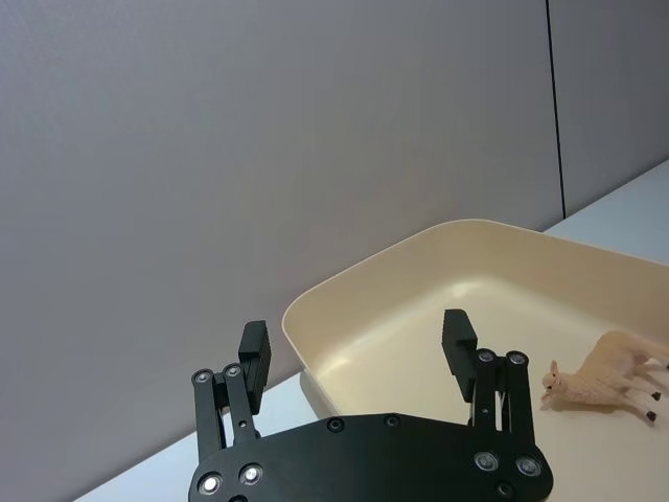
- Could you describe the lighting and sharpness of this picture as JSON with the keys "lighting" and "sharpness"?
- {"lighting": "soft and somewhat dim indoor light", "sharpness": "mostly clear, slightly soft"}
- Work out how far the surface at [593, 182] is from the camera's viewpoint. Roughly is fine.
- 0.57 m.
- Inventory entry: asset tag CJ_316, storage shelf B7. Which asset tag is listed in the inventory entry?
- The asset tag listed is CJ_316.
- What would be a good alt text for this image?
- A black two-fingered gripper hovers near a cream-coloured tub with a tan toy animal lying inside.
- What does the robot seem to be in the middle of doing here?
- Reaching toward a bin, possibly to pick up a toy
